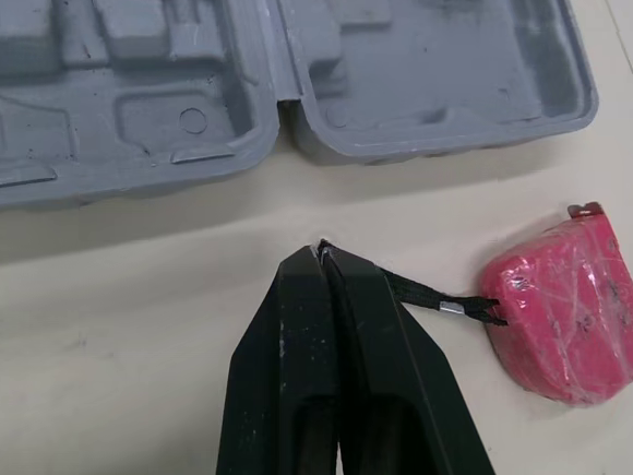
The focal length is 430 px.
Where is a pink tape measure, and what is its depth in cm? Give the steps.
Pixel: (562, 316)
Opposite edges: (532, 238), (600, 402)
Size in pixels = √((600 - 532)² + (402 - 238)²) = 178 px
True size ≈ 5.9 cm
Distance from the camera = focal length × true size / size in pixels = 430 × 5.9 / 178 = 14.3 cm
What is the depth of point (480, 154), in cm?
16.1
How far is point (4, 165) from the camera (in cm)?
10.3
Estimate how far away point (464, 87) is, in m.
0.16
